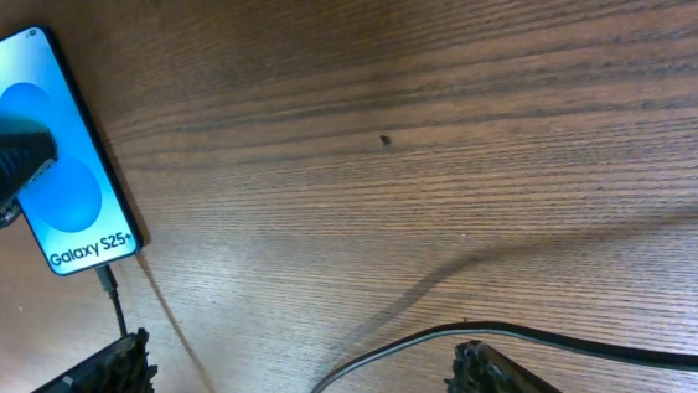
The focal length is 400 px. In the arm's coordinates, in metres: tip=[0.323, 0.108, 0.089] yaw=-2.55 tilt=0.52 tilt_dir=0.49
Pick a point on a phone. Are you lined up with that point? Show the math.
Phone: pixel (14, 77)
Spot straight below the gripper: (417, 218)
Gap right in the picture ≈ -0.267 m
Gap up in the picture ≈ 0.053 m
Picture right, in the arm's axes = (cos(yaw), sin(yaw)) = (cos(-2.55), sin(-2.55)) = (-0.830, -0.558)
Picture up, in the arm's axes = (-sin(yaw), cos(yaw)) = (0.558, -0.830)
Move = gap right × picture right + gap up × picture up = -0.267 × (-0.830, -0.558) + 0.053 × (0.558, -0.830) = (0.251, 0.105) m
Target = tip + move = (0.323, 0.108) + (0.251, 0.105) = (0.574, 0.213) m
Length of the move = √(0.251² + 0.105²) = 0.272 m
Lined up (within 0.02 m)? 0.272 ≥ 0.02, so no
